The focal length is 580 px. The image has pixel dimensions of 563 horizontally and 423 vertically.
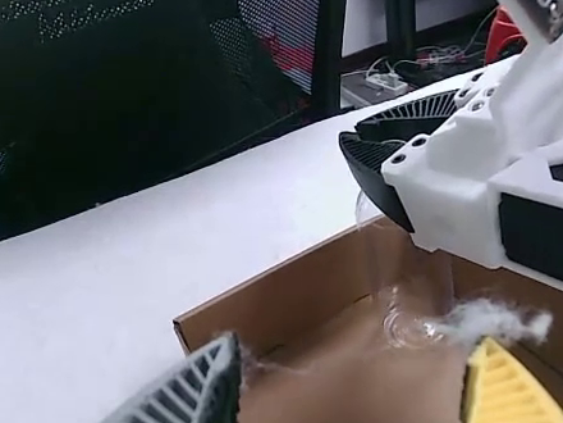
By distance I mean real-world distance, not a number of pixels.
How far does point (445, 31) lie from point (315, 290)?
2280 millimetres

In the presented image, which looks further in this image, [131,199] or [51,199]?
[51,199]

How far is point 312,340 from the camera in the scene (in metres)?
0.321

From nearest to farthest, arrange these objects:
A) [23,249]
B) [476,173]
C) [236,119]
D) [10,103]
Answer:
[476,173] → [23,249] → [10,103] → [236,119]

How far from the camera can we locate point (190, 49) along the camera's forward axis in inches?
22.83

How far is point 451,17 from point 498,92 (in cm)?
236.8

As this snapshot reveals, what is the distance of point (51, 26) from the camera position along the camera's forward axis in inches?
19.75

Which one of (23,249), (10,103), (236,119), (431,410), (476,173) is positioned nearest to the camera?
(476,173)

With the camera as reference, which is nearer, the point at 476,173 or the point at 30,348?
the point at 476,173

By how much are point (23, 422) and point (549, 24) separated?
0.988ft

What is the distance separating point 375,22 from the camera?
2.209 meters

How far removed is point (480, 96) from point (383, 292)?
0.165 metres

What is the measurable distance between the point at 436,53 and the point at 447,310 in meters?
2.120

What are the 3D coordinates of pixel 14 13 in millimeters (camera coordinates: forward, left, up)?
(478, 217, 160)

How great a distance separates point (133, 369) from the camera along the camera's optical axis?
1.053ft

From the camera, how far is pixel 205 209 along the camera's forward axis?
44.4 centimetres

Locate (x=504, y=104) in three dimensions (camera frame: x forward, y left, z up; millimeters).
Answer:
(176, -67, 32)

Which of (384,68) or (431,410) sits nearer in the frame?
(431,410)

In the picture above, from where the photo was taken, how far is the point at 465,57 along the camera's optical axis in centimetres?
217.6

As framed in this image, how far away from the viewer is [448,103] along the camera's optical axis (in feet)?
0.785

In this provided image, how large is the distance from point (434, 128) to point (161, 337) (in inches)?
7.81

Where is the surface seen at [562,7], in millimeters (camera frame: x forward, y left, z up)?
(140, -67, 49)

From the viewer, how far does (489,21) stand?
91.77 inches
